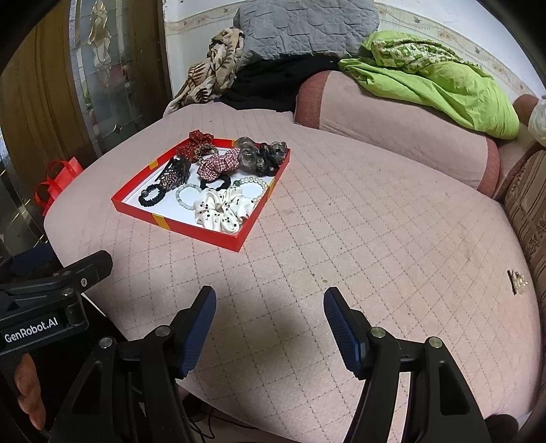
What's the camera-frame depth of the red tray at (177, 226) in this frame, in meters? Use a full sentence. Along the camera's viewing axis, the red tray at (177, 226) is 0.271 meters out.
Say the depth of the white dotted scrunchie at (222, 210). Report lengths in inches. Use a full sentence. The estimated depth of the white dotted scrunchie at (222, 210) from the camera is 11.2 inches.
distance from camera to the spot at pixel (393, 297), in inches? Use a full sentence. In this image, the depth of the spot at pixel (393, 297) is roughly 8.8 inches.
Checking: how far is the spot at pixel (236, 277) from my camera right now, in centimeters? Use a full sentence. The range from the camera to the spot at pixel (236, 277) is 24.3 centimeters.
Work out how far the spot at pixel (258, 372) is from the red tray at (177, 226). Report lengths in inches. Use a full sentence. The segment joining the spot at pixel (258, 372) and the red tray at (177, 226) has a length of 8.3 inches.
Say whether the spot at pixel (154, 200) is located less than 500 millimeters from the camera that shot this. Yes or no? yes
